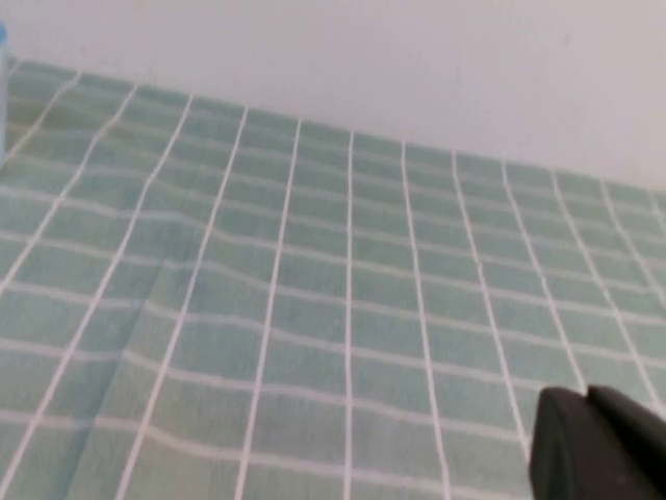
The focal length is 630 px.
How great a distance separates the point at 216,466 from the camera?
28.6 centimetres

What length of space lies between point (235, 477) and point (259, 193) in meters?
0.227

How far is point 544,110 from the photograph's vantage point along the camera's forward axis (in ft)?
1.796

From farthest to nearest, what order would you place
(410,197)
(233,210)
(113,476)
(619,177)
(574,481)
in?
(619,177) → (410,197) → (233,210) → (113,476) → (574,481)

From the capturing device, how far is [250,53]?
52.8cm

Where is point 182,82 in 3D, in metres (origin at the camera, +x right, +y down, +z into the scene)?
(-0.122, -0.151, 0.545)

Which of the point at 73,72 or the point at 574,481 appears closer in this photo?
the point at 574,481

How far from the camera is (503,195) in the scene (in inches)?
21.04

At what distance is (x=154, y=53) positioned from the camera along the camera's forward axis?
20.94 inches

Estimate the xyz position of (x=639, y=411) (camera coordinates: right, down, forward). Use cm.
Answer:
(5.0, 2.5, 10.0)

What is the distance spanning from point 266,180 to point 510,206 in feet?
0.668

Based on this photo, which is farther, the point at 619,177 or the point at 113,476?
the point at 619,177

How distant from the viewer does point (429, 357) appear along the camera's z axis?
14.53 inches

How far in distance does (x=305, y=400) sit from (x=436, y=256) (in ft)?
0.553

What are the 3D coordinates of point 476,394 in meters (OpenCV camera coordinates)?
(0.085, 0.077, 0.356)

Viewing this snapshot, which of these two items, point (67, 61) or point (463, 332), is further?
point (67, 61)

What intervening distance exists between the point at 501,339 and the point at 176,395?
0.203m

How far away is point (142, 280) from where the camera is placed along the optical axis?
1.191 ft

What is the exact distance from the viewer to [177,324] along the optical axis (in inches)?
13.54

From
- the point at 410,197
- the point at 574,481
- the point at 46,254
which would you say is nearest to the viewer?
the point at 574,481

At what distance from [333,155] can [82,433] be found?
314mm

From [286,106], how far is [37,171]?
22.0cm

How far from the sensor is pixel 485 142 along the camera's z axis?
56.7 cm
